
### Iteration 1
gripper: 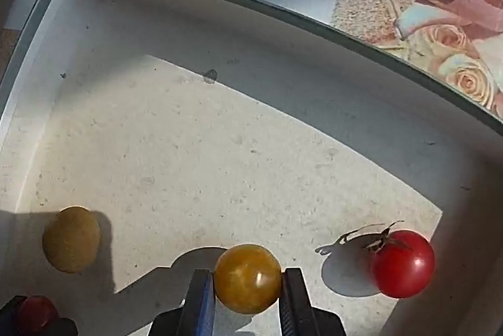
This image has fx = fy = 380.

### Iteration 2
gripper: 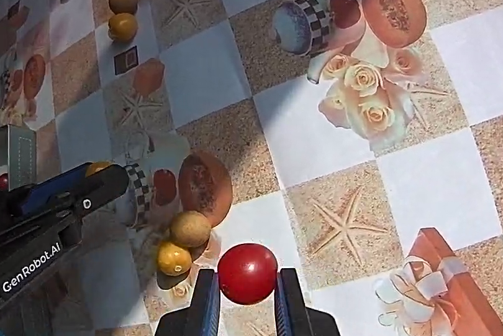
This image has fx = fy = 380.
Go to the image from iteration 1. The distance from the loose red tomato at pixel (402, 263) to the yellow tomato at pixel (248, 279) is 5 cm.
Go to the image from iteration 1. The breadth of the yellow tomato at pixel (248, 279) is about 2 cm.
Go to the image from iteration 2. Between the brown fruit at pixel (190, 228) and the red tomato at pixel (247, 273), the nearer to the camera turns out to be the red tomato.
